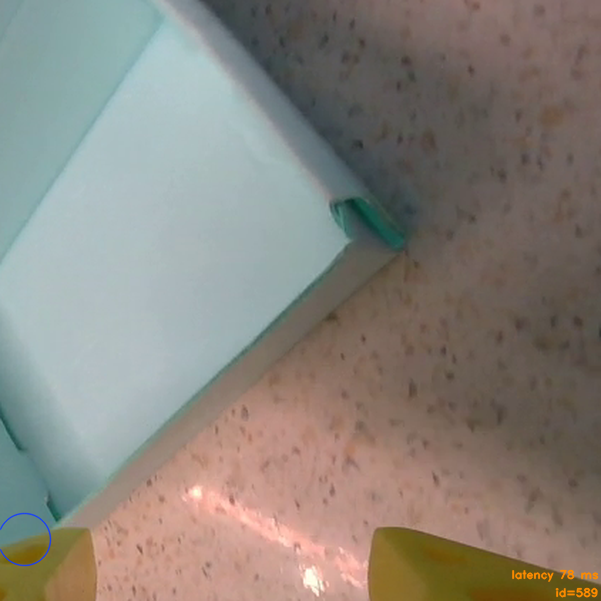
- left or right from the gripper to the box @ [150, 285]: Left.
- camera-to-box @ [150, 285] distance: 171 mm.
